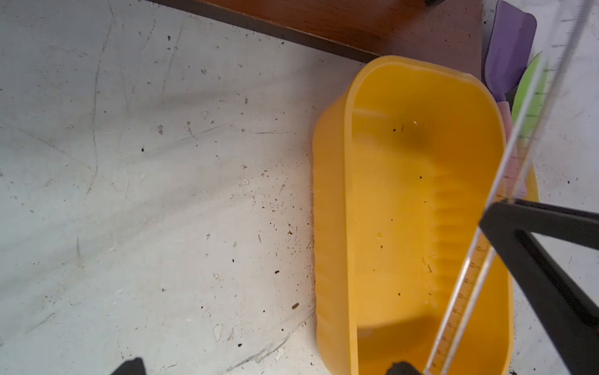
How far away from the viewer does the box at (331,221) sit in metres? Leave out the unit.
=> 0.216
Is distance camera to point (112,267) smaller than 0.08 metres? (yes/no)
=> no
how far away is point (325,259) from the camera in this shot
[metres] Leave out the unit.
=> 0.227
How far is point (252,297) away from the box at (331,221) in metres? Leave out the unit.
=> 0.083
